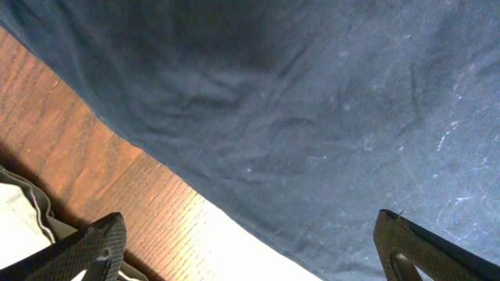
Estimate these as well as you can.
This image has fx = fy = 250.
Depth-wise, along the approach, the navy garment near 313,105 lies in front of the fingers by 0.10 metres.
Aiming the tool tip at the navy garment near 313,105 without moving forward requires 0.05 metres right and 0.02 metres up.
